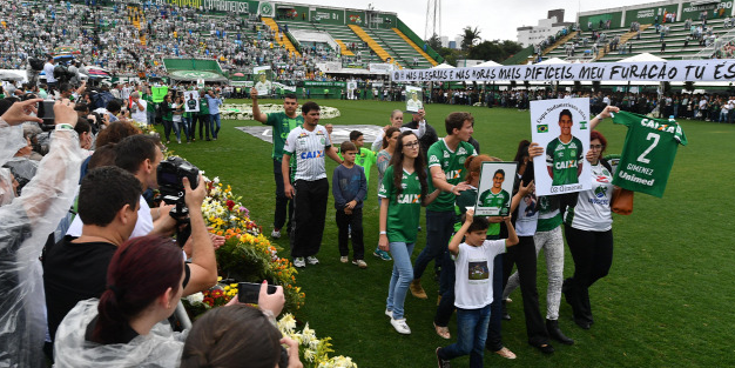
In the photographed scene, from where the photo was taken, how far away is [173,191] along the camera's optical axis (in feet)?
8.67

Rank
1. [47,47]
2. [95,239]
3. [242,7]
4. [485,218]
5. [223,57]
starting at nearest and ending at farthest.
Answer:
[95,239] → [485,218] → [47,47] → [223,57] → [242,7]

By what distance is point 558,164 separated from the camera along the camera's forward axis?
440 cm

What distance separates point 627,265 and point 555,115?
340 centimetres

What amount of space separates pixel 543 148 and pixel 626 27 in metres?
55.9

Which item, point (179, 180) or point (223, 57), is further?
point (223, 57)

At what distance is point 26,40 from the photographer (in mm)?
42151

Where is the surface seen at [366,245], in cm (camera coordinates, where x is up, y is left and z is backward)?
(-94, 1, -729)

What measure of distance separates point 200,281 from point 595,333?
13.7 ft

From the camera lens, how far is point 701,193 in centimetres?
1073

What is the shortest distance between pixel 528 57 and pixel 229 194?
171 feet

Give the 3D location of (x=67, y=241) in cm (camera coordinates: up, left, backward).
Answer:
(-27, 140, -220)

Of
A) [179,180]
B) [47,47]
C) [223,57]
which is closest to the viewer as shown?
[179,180]

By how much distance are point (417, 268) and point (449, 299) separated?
2.80 feet

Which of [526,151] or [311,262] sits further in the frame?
[311,262]

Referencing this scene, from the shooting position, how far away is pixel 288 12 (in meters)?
66.1

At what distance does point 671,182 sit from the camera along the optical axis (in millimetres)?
11752

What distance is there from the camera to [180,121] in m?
16.1

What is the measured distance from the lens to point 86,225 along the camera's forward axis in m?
2.16

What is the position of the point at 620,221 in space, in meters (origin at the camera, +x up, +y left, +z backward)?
(-0.68, -4.56, -8.62)

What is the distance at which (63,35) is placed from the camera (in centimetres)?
4468

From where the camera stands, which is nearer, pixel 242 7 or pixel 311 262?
pixel 311 262

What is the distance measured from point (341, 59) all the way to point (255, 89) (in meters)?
53.3
